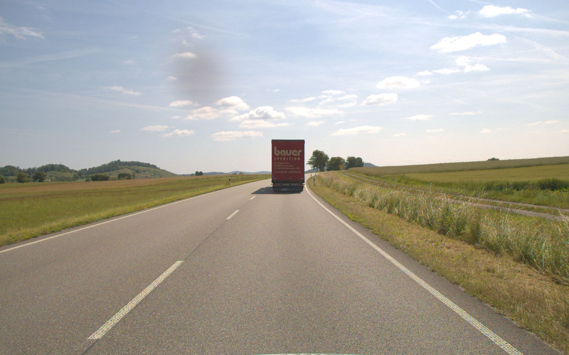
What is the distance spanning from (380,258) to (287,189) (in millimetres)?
28061

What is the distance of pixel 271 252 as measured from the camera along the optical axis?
31.0 ft

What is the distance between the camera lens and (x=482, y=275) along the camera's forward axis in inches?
291

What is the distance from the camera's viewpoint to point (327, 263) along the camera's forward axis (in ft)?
27.2

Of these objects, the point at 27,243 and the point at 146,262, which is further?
the point at 27,243

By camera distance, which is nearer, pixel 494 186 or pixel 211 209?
pixel 211 209

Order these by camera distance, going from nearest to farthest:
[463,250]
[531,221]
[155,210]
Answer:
[463,250] → [531,221] → [155,210]

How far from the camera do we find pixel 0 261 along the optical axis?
852 cm

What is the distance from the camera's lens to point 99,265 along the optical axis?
26.6 ft

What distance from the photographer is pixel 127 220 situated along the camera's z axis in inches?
647

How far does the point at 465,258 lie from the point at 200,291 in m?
5.19

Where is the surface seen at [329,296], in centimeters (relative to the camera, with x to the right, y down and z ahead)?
(55, 142, 609)

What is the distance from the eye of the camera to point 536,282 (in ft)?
22.8

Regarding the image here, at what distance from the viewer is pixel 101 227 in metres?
14.1

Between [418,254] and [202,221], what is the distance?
799 centimetres

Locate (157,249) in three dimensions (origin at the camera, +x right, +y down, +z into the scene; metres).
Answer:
(-2.53, 1.36, 9.75)

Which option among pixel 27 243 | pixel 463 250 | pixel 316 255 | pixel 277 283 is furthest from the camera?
pixel 27 243

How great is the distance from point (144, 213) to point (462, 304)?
14.8 m

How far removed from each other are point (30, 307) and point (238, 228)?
8.08 metres

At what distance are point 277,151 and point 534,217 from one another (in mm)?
23513

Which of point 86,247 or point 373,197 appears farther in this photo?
point 373,197

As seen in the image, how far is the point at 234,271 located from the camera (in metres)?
7.70

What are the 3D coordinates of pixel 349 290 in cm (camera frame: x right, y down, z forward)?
(86, 143, 651)
